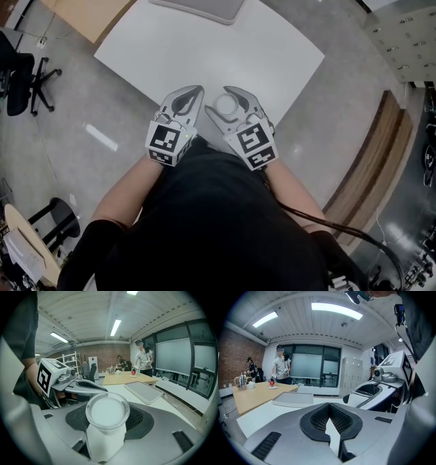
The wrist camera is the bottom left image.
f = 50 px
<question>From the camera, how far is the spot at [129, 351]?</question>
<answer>approximately 146.5 in</answer>
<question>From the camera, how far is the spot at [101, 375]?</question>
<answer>approximately 156.8 in</answer>
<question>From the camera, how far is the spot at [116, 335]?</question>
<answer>approximately 113.9 in</answer>
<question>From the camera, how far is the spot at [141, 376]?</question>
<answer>approximately 40.4 in</answer>
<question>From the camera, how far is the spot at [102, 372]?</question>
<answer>approximately 154.7 in</answer>
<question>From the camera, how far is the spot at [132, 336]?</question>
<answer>approximately 111.6 in</answer>
